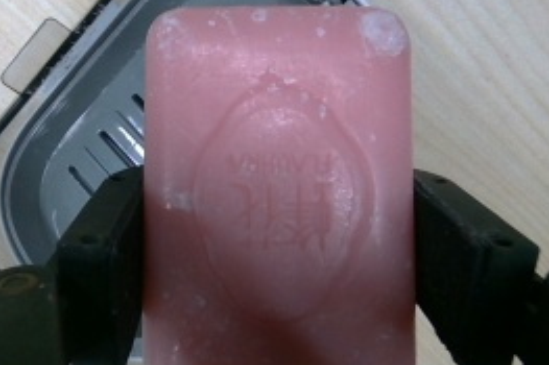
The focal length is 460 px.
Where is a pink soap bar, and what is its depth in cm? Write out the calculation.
Position in the image: (280, 278)
Edges: (147, 203), (412, 203)
Size in pixels = 412 − 147 = 265 px
Physical size ≈ 5.0 cm
Depth = focal length × physical size ÷ size in pixels = 460 × 5.0 ÷ 265 = 8.7 cm
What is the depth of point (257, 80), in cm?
8.2
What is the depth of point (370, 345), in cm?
8.4
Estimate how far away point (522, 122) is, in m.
0.170
